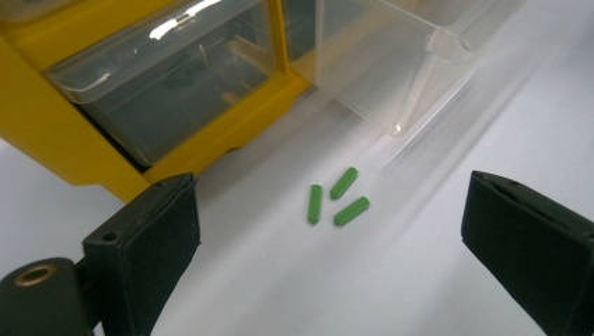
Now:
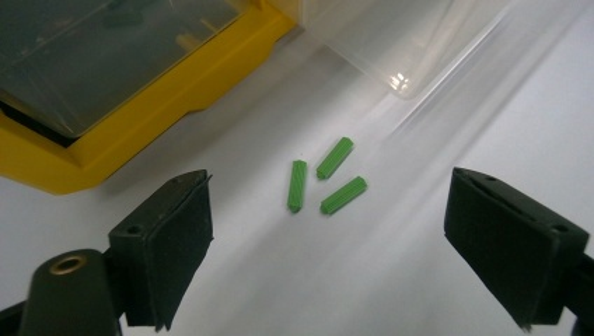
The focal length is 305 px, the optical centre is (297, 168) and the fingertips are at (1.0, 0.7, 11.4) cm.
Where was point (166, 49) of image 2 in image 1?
[213, 103]
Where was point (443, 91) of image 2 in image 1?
[427, 131]
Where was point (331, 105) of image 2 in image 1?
[339, 144]
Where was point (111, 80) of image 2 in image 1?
[171, 126]
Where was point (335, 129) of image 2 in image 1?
[343, 161]
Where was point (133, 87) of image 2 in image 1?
[190, 130]
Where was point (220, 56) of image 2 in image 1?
[255, 108]
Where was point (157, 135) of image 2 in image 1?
[206, 165]
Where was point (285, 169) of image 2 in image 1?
[305, 191]
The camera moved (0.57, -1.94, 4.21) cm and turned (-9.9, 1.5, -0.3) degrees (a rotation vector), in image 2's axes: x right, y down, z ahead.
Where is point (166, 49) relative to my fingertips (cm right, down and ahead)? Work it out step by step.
Same point in image 1: (213, 103)
Lens distortion: small
Without the rotation = (213, 103) rotated by (9.9, -1.5, 0.3) degrees = (200, 44)
Shift in x = 200 − 166 = 34 px
Pixels from centre = 200 − 297 = -97 px
Depth = (focal length × move right − pixels from centre × move ahead) / shift = (305 × 0.57 − (-97) × 4.21) / 34 = (173.85 − (-408.37)) / 34 = 582.22 / 34 = 17.1 cm
Right of the camera = (x − centre x) × depth / focal length = (166 − 297) × 17.1 / 305 = -7.3 cm
Down from the camera = (y − centre y) × depth / focal length = (49 − 168) × 17.1 / 305 = -6.7 cm
From the fingertips = (right, down, depth) − fingertips = (-7.3, -6.7, 17.1) − (1.0, 0.7, 11.4) = (-8.3, -7.4, 5.7) cm
Between the fingers? no
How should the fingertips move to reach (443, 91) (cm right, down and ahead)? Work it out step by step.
Same point in image 1: (427, 131)
Lens distortion: small
Without the rotation = (427, 131) rotated by (9.9, -1.5, 0.3) degrees = (423, 77)
Shift in x = 423 − 443 = -20 px
Pixels from centre = 423 − 297 = 126 px
Depth = (focal length × move right − pixels from centre × move ahead) / shift = (305 × 0.57 − 126 × 4.21) / (-20) = (173.85 − 530.46) / (-20) = -356.61 / (-20) = 17.8 cm
Right of the camera = (x − centre x) × depth / focal length = (443 − 297) × 17.8 / 305 = 8.5 cm
Down from the camera = (y − centre y) × depth / focal length = (91 − 168) × 17.8 / 305 = -4.5 cm
From the fingertips = (right, down, depth) − fingertips = (8.5, -4.5, 17.8) − (1.0, 0.7, 11.4) = (7.5, -5.2, 6.4) cm
Between the fingers? no
